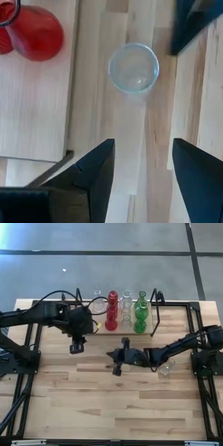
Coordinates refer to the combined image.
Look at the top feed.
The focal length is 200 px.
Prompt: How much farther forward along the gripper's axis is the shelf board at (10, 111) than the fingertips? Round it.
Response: ~7 in

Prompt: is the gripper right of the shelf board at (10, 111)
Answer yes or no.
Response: Yes

